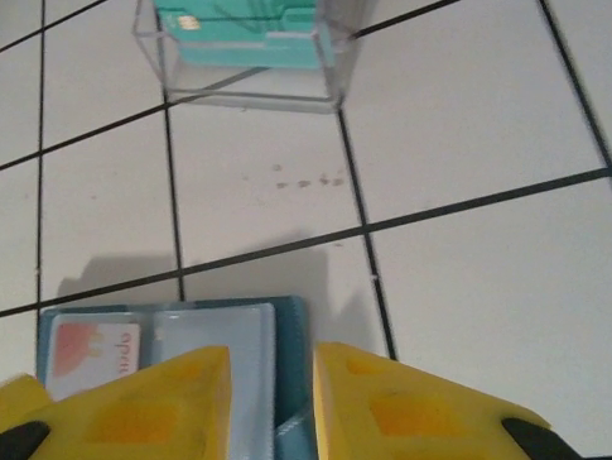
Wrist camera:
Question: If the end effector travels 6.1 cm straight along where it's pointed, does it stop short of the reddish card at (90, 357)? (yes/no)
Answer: yes

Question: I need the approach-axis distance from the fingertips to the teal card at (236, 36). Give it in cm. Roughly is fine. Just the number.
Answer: 20

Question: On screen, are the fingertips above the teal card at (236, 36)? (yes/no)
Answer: no

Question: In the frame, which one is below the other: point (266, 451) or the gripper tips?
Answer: point (266, 451)

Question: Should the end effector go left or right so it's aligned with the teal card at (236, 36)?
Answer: left

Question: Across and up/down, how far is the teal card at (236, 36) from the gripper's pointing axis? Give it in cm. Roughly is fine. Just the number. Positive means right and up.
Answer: (-1, 3)

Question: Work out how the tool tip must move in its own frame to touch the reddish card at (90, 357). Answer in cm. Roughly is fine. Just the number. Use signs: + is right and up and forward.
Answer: (-9, -12, 12)

